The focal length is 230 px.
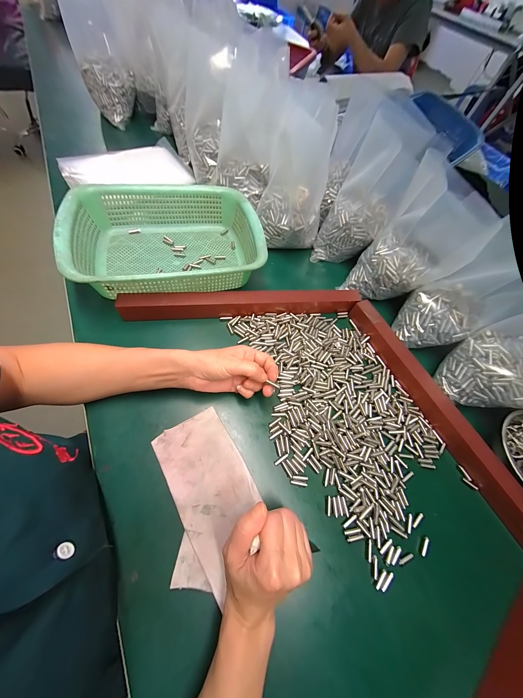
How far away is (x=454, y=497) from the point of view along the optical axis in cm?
31.2

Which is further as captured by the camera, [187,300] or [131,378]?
[187,300]

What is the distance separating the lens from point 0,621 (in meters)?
0.114

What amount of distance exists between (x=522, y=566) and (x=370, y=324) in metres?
0.359

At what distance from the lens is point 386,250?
0.402m

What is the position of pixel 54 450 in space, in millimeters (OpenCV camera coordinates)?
(-169, 83, 188)

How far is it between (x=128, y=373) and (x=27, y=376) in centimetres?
9.7

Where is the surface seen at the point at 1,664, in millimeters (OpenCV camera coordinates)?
(-126, 153, 112)

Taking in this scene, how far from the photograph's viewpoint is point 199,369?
0.907 feet

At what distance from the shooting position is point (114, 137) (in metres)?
0.642

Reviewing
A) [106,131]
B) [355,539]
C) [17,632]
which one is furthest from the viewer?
[106,131]

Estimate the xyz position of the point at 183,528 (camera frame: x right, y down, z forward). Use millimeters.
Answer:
(-87, 199, 255)

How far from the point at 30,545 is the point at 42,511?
20 mm

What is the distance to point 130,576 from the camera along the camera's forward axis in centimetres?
23.2

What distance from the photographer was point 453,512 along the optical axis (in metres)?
0.302

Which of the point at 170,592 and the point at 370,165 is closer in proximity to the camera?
the point at 170,592

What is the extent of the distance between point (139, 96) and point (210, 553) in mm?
1036

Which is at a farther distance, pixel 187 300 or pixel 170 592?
pixel 187 300

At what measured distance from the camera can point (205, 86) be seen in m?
0.475

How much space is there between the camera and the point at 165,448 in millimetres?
288

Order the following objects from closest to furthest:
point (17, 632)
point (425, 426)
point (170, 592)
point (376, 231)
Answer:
1. point (17, 632)
2. point (170, 592)
3. point (425, 426)
4. point (376, 231)

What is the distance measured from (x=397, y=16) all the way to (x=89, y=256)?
57.52 inches

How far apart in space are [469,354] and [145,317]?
49.9cm
